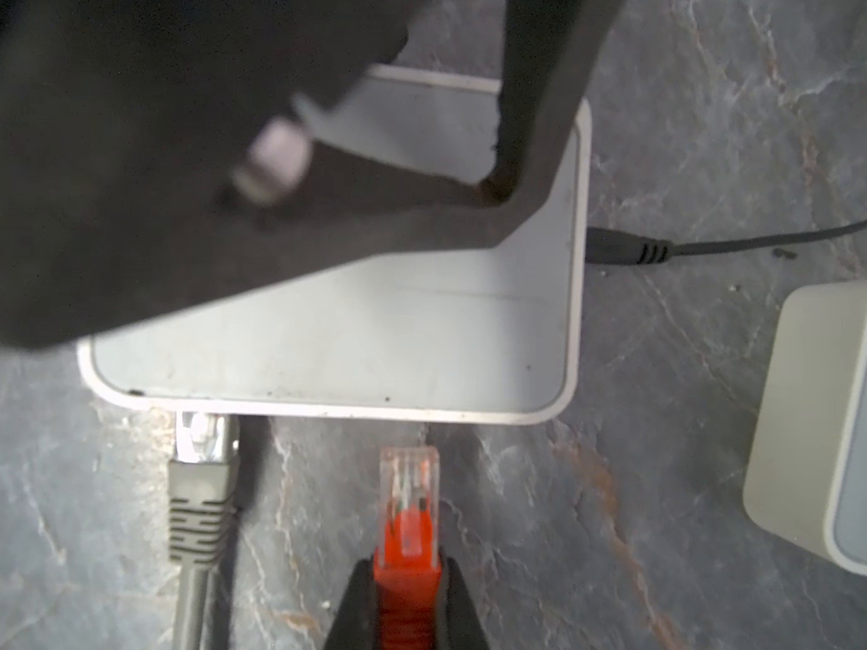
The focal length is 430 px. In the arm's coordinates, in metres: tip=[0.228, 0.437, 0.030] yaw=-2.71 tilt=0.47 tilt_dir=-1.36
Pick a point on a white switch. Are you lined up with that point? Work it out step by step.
White switch: pixel (380, 341)
Going straight down, the gripper lands at: (388, 540)
Error right in the image ≈ -0.003 m
Error up in the image ≈ 0.050 m
Image right, in the arm's axes = (cos(yaw), sin(yaw)) = (cos(-2.71), sin(-2.71)) = (-0.908, -0.418)
Image up, in the arm's axes = (-sin(yaw), cos(yaw)) = (0.418, -0.908)
Move = error right · image right + error up · image up = -0.003 · (-0.908, -0.418) + 0.050 · (0.418, -0.908) = (0.024, -0.044) m
New position = tip + move = (0.228, 0.437) + (0.024, -0.044) = (0.252, 0.393) m
Distance to move = √(0.024² + (-0.044)²) = 0.050 m
Lined up (within 0.02 m)? 0.050 ≥ 0.02, so no
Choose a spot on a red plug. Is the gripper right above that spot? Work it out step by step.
Red plug: pixel (408, 499)
Going straight down, the gripper lands at: (388, 540)
Error right in the image ≈ 0.002 m
Error up in the image ≈ 0.021 m
Image right, in the arm's axes = (cos(yaw), sin(yaw)) = (cos(-2.71), sin(-2.71)) = (-0.908, -0.418)
Image up, in the arm's axes = (-sin(yaw), cos(yaw)) = (0.418, -0.908)
Move = error right · image right + error up · image up = 0.002 · (-0.908, -0.418) + 0.021 · (0.418, -0.908) = (0.007, -0.020) m
New position = tip + move = (0.228, 0.437) + (0.007, -0.020) = (0.235, 0.417) m
Distance to move = √(0.007² + (-0.020)²) = 0.021 m
Lined up (within 0.02 m)? 0.021 ≥ 0.02, so no
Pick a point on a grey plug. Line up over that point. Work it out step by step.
Grey plug: pixel (202, 474)
Going straight down, the gripper lands at: (388, 540)
Error right in the image ≈ -0.045 m
Error up in the image ≈ 0.021 m
Image right, in the arm's axes = (cos(yaw), sin(yaw)) = (cos(-2.71), sin(-2.71)) = (-0.908, -0.418)
Image up, in the arm's axes = (-sin(yaw), cos(yaw)) = (0.418, -0.908)
Move = error right · image right + error up · image up = -0.045 · (-0.908, -0.418) + 0.021 · (0.418, -0.908) = (0.050, 0.000) m
New position = tip + move = (0.228, 0.437) + (0.050, 0.000) = (0.278, 0.437) m
Distance to move = √(0.050² + 0.000²) = 0.050 m
Lined up before the move (within 0.02 m)? 0.050 ≥ 0.02, so no
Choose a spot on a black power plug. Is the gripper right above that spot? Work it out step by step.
Black power plug: pixel (623, 250)
Going straight down, the gripper lands at: (388, 540)
Error right in the image ≈ 0.066 m
Error up in the image ≈ 0.073 m
Image right, in the arm's axes = (cos(yaw), sin(yaw)) = (cos(-2.71), sin(-2.71)) = (-0.908, -0.418)
Image up, in the arm's axes = (-sin(yaw), cos(yaw)) = (0.418, -0.908)
Move = error right · image right + error up · image up = 0.066 · (-0.908, -0.418) + 0.073 · (0.418, -0.908) = (-0.029, -0.094) m
New position = tip + move = (0.228, 0.437) + (-0.029, -0.094) = (0.199, 0.343) m
Distance to move = √((-0.029)² + (-0.094)²) = 0.098 m
Lined up (within 0.02 m)? 0.098 ≥ 0.02, so no
